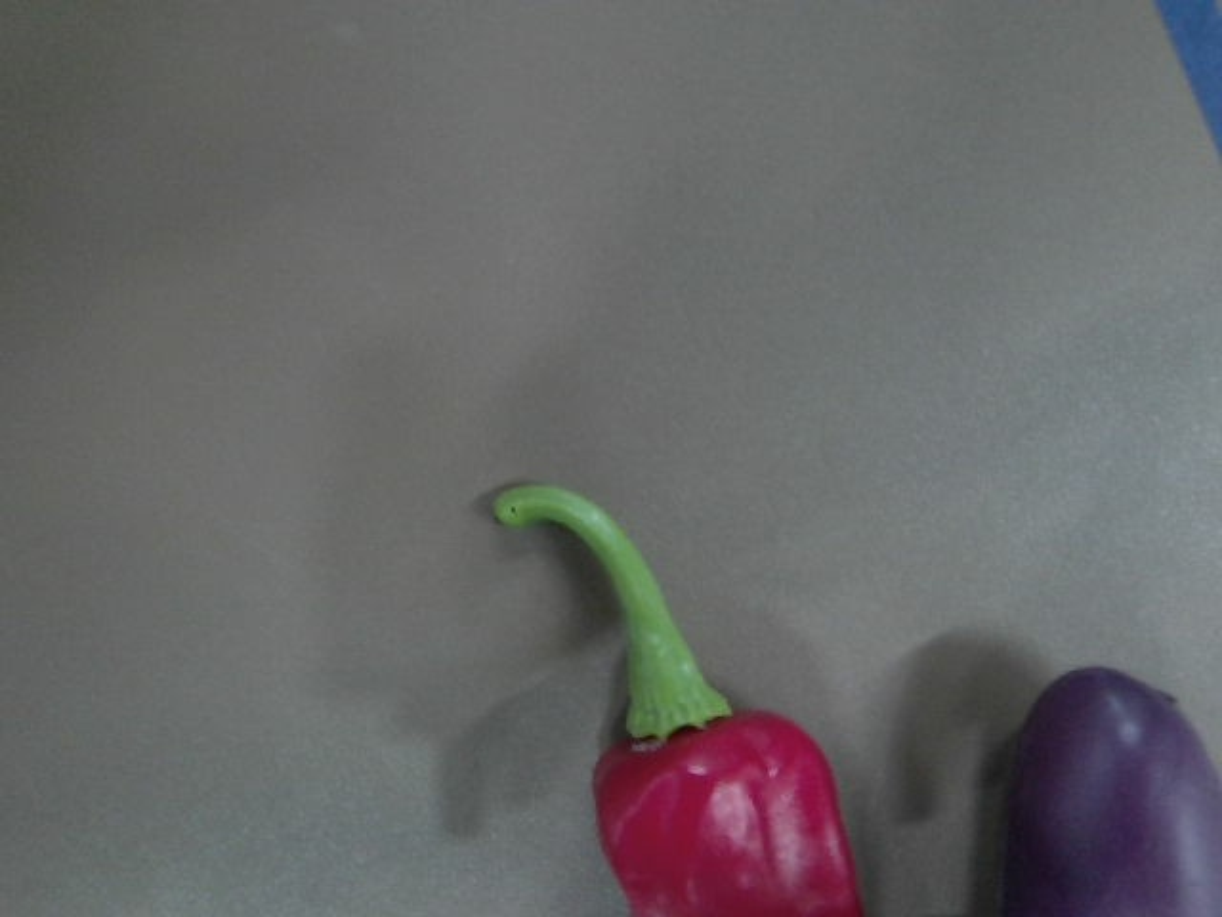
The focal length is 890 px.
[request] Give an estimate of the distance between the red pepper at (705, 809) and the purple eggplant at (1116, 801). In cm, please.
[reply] approx. 6 cm
